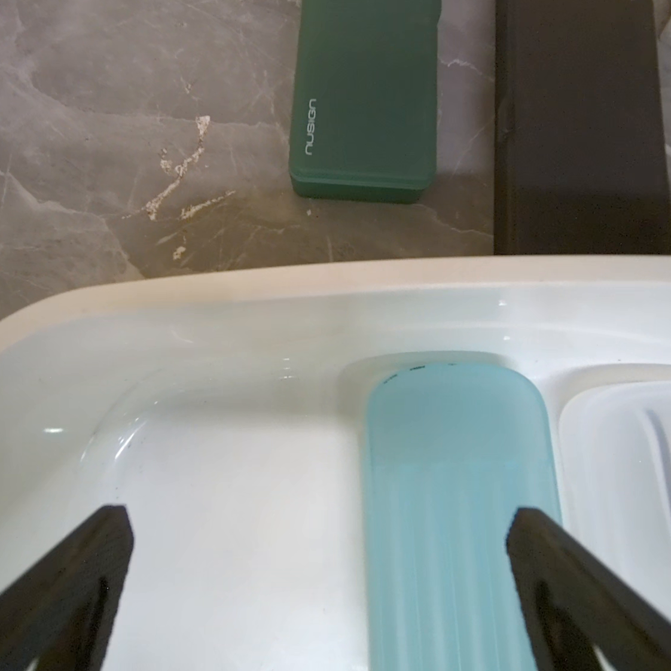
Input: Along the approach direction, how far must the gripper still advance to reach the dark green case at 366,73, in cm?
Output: About 15.7 cm along the axis.
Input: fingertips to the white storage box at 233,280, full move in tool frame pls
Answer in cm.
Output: Shift 2.3 cm left, 4.2 cm up and 4.3 cm forward.
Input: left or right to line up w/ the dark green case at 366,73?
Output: The dark green case at 366,73? right.
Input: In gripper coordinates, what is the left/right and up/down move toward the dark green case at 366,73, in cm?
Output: The in-plane displacement from the gripper axis to the dark green case at 366,73 amounts to 2.6 cm right and 9.3 cm up.
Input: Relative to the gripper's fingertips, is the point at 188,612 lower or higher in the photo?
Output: In the photo, the point at 188,612 appears lower than the gripper's fingertips.
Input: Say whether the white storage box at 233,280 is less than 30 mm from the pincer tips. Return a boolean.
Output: False
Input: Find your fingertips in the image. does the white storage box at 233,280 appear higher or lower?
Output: The white storage box at 233,280 is higher in the image.
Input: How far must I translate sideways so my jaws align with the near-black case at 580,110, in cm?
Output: Around 12.5 cm right.
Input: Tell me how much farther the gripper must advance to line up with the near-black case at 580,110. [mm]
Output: 143 mm along the approach axis.
